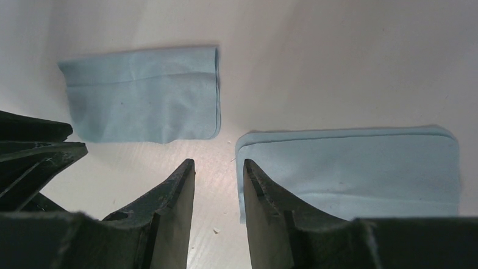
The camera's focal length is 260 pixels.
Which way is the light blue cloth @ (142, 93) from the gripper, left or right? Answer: Left.
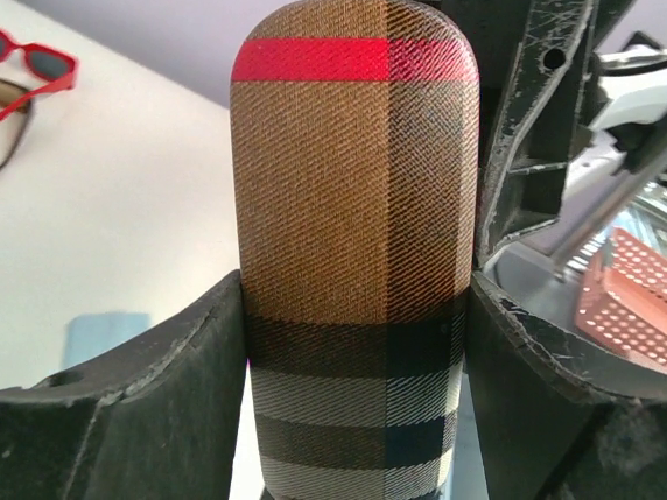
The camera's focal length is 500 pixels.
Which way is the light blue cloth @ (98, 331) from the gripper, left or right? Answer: Left.
